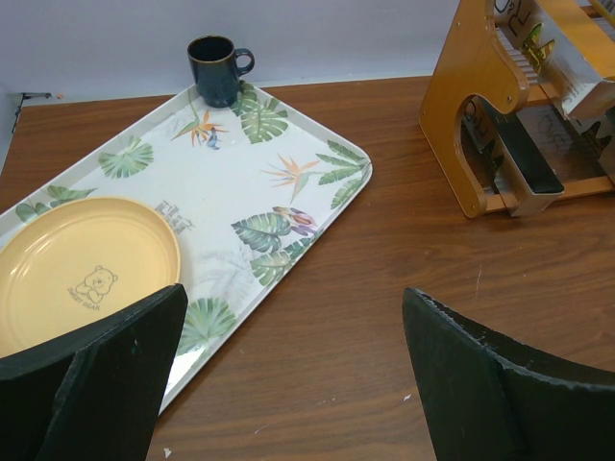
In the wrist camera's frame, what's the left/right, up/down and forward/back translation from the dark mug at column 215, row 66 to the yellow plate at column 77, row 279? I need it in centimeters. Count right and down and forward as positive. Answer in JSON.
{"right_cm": -12.8, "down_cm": 27.1, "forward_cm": -8.9}
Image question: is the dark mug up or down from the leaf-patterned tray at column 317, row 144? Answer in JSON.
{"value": "up"}
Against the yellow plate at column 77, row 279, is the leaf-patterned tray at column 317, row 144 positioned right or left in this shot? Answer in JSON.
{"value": "right"}
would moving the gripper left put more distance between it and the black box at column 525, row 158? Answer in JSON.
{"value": true}
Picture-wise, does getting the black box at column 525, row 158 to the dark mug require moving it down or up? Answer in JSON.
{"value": "up"}
